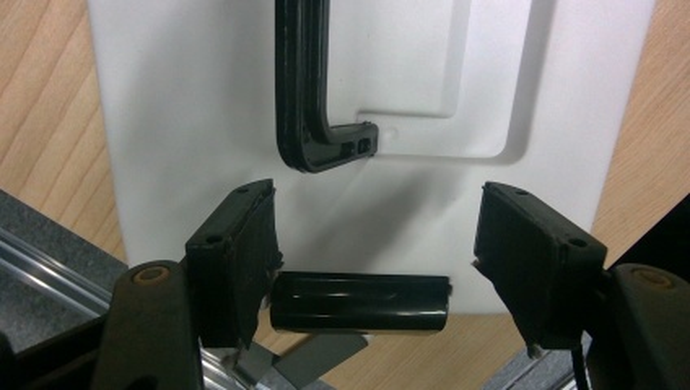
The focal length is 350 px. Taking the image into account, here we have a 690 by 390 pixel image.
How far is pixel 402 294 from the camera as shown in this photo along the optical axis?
0.437 feet

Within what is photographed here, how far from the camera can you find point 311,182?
12.4 centimetres

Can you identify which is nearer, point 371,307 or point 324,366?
point 371,307

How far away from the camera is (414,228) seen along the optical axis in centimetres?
13.1

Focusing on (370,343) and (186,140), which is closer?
(186,140)

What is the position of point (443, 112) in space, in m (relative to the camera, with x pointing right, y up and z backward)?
(0.034, 0.029, -0.122)

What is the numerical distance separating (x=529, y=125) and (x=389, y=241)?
6.4 centimetres

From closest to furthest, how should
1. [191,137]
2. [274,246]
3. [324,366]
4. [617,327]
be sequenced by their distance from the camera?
[617,327]
[274,246]
[191,137]
[324,366]

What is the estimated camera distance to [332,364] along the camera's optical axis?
17.3 centimetres

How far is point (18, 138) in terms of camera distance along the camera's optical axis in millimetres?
139

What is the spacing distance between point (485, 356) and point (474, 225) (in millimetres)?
89

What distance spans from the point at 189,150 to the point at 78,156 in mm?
61

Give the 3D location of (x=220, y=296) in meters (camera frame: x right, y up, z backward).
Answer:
(-0.024, -0.020, -0.069)

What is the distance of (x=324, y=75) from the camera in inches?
3.26

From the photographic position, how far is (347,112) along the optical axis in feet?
0.388

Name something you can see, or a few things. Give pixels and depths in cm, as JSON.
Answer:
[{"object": "handle", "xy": [305, 90], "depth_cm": 7.9}]

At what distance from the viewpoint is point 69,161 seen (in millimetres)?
143

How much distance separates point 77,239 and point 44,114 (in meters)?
0.817
